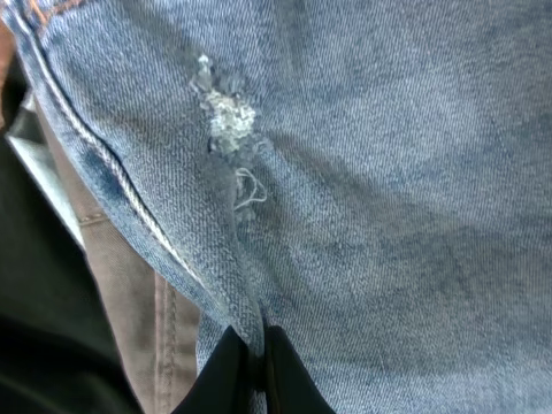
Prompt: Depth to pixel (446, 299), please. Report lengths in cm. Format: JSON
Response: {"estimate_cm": 10.0}

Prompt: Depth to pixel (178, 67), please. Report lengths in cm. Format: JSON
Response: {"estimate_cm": 9.0}

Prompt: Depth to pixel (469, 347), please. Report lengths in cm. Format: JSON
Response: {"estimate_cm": 10.0}

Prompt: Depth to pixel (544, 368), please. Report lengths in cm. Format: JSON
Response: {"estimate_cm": 10.1}

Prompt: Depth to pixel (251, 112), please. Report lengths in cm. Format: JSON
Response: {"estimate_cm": 9.5}

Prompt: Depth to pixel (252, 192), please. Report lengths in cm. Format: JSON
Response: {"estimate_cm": 9.6}

